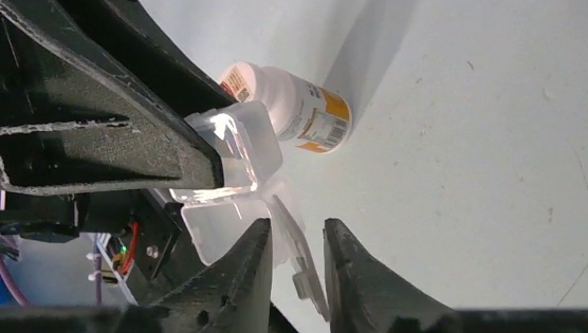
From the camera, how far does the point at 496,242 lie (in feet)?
0.917

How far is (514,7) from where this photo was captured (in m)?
0.293

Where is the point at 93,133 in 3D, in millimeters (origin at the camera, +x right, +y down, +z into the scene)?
(-68, -11, 156)

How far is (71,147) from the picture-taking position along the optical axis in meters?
0.163

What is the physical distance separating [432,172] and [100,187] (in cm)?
22.4

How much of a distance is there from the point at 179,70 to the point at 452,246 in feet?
0.704

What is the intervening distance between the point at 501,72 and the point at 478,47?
2.5 centimetres

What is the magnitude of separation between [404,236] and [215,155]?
0.685 feet

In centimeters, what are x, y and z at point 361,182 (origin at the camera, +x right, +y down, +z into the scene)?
(5.2, 1.2, 35.0)

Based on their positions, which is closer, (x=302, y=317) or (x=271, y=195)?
(x=271, y=195)

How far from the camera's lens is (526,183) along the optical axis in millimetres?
273

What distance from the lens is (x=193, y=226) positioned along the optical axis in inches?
6.49

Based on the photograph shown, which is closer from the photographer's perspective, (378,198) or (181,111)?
(181,111)

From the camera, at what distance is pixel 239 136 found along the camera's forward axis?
147mm

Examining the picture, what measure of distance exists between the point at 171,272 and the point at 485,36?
0.371 m

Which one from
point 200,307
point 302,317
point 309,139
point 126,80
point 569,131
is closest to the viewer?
point 200,307

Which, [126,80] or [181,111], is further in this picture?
[181,111]

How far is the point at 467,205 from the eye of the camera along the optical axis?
0.294 meters

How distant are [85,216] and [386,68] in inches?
13.74

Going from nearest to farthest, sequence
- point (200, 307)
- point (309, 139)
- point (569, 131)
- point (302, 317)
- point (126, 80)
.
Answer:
1. point (200, 307)
2. point (126, 80)
3. point (569, 131)
4. point (309, 139)
5. point (302, 317)

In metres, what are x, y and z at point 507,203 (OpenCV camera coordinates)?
(0.132, 0.023, 0.279)

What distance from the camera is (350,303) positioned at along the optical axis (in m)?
0.087

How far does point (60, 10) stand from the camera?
0.149 metres
